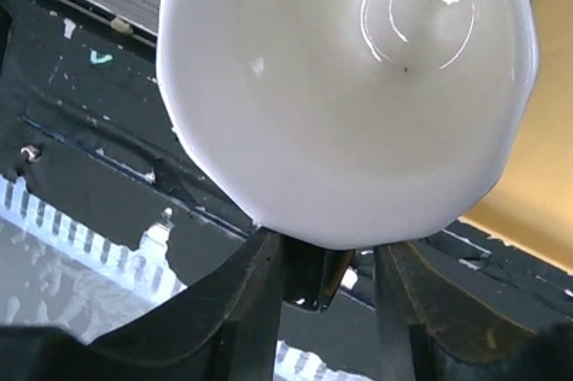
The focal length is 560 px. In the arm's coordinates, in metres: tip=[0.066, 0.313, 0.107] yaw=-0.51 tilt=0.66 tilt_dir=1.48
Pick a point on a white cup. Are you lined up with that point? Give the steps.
White cup: at (349, 40)
Going straight down, the gripper lands at: (328, 238)
Gap right in the picture ≈ 0.004 m
Gap up in the picture ≈ 0.050 m
Picture right, in the arm's axes = (cos(yaw), sin(yaw)) = (cos(-0.51), sin(-0.51)) = (0.873, -0.488)
Picture up, in the arm's axes = (-sin(yaw), cos(yaw)) = (0.488, 0.873)
Move = gap right × picture right + gap up × picture up = 0.004 × (0.873, -0.488) + 0.050 × (0.488, 0.873) = (0.028, 0.042) m
Goal = tip + move = (0.066, 0.313) + (0.028, 0.042) = (0.094, 0.355) m
Length of the move = √(0.028² + 0.042²) = 0.050 m
Lined up (within 0.02 m)? 0.050 ≥ 0.02, so no
